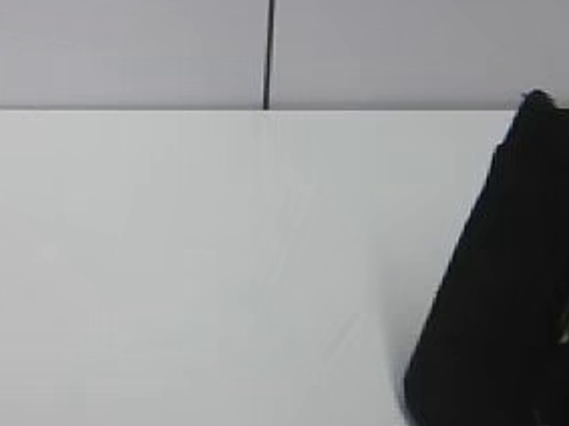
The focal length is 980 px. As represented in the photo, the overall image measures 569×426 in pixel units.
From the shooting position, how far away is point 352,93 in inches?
28.81

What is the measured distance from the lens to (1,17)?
688 mm

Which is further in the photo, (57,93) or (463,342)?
(57,93)

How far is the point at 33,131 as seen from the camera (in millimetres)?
729

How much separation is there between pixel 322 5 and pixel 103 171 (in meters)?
0.19

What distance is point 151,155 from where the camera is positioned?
2.318 feet

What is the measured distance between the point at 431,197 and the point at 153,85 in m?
0.22

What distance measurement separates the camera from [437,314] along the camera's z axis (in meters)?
0.47

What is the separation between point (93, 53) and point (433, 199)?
262mm

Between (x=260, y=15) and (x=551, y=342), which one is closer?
(x=551, y=342)

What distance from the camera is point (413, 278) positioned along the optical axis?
1.978ft

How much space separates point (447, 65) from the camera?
0.72 meters

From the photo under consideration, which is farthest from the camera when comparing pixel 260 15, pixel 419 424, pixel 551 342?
pixel 260 15

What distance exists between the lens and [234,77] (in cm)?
72.6

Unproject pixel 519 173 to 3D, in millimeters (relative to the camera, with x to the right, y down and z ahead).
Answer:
(93, -15, 397)

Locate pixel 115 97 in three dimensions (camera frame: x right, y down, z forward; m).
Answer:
(-0.125, -0.085, 0.730)

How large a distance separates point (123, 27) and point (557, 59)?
12.21 inches

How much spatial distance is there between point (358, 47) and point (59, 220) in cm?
24.4

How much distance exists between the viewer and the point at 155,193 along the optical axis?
670mm

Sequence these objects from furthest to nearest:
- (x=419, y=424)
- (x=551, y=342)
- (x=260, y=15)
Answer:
(x=260, y=15), (x=419, y=424), (x=551, y=342)

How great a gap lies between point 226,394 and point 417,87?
0.31 metres

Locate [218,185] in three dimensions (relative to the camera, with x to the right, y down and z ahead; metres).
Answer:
(-0.046, -0.019, 0.679)

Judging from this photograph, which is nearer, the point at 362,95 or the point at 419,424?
the point at 419,424
